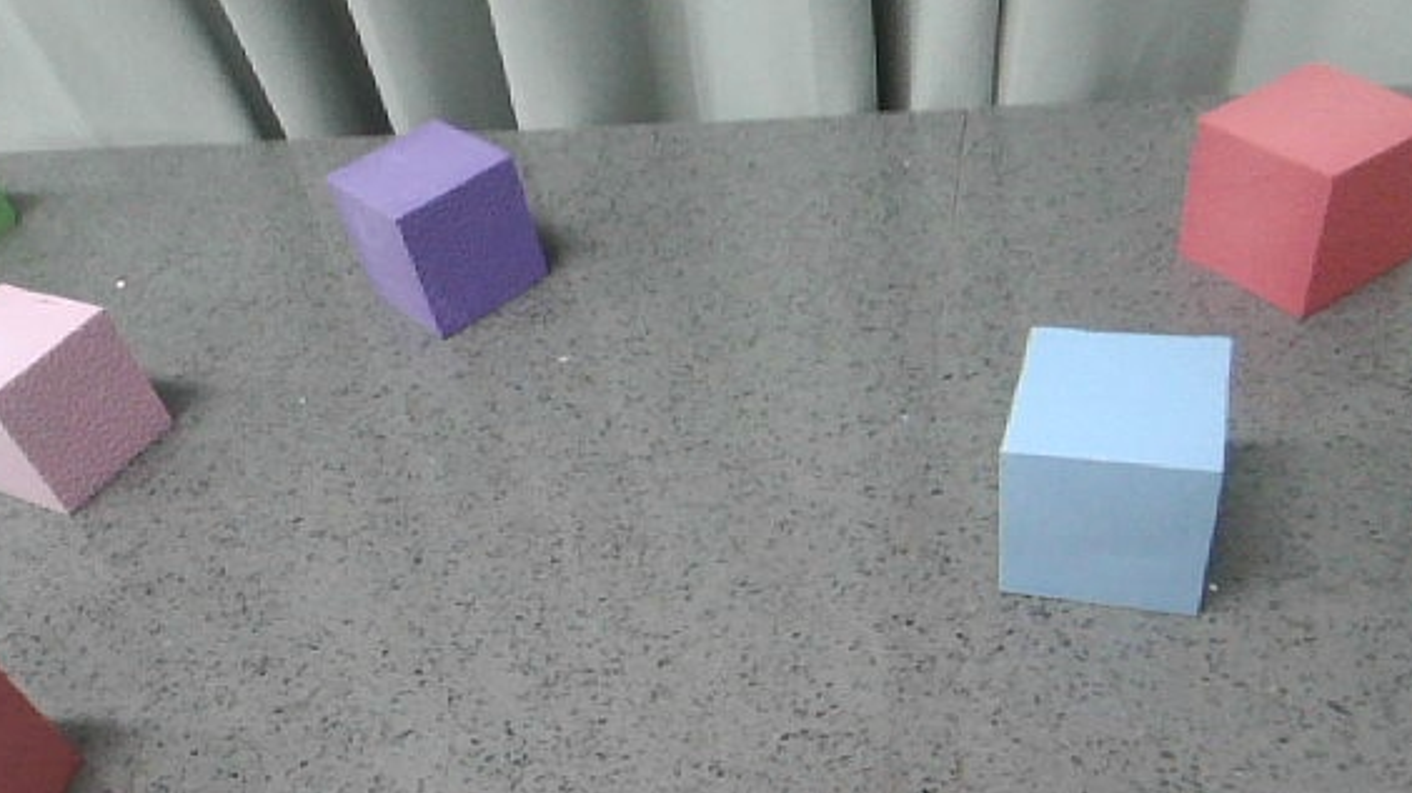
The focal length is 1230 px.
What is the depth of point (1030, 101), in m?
0.61
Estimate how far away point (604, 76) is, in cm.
65.6
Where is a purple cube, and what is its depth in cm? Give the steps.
Pixel: (436, 218)
Edges: (401, 139), (487, 311)
Span in pixels = sqrt((487 - 401)**2 + (311 - 139)**2) = 192 px
Real span ~ 8.1 cm
Depth = focal length * real span / span in pixels = 1230 * 8.1 / 192 = 51.9 cm
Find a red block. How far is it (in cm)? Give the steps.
Pixel: (1315, 168)
Edges: (1270, 299), (1345, 73)
Span in pixels = sqrt((1345 - 1270)**2 + (299 - 73)**2) = 238 px
Real span ~ 8.5 cm
Depth = focal length * real span / span in pixels = 1230 * 8.5 / 238 = 43.9 cm
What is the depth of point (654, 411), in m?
0.48
